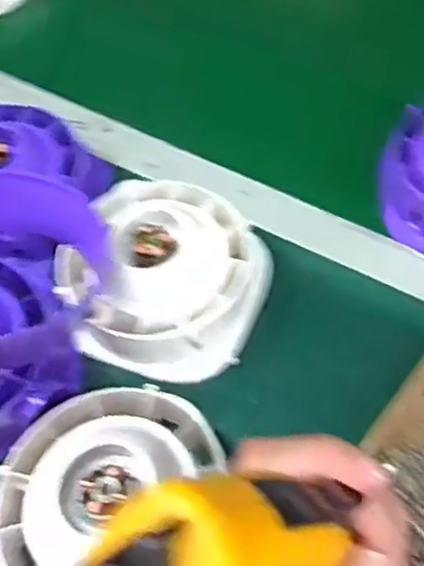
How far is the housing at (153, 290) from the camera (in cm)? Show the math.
Edge pixels: (53, 277), (273, 277)
Actual size ~ 15.6 cm
Size in pixels = 273 - 53 = 220 px
Focal length ~ 680 px
Depth = focal length * actual size / size in pixels = 680 * 15.6 / 220 = 48.2 cm
